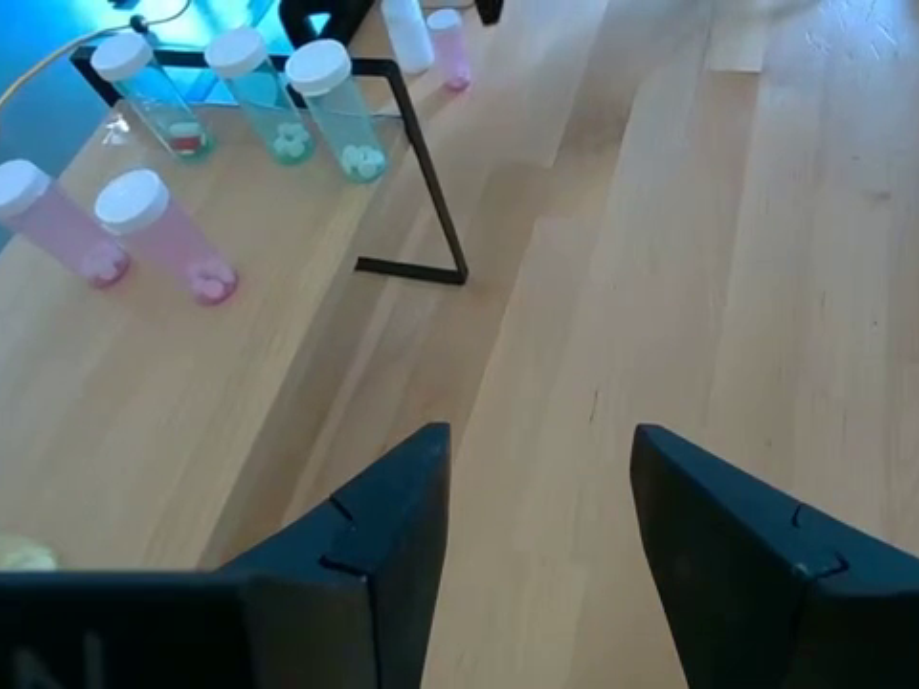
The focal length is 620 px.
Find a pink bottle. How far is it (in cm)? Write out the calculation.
Position in the image: (18, 194)
Edge pixels: (38, 246), (71, 201)
Size in the image = sqrt((71 - 38)^2 + (246 - 201)^2) = 56 px
Actual size: about 2.4 cm
Distance = focal length * actual size / size in the image = 620 * 2.4 / 56 = 26.6 cm
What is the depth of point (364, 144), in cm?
29.6
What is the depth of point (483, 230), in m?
0.469
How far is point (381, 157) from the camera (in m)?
0.308
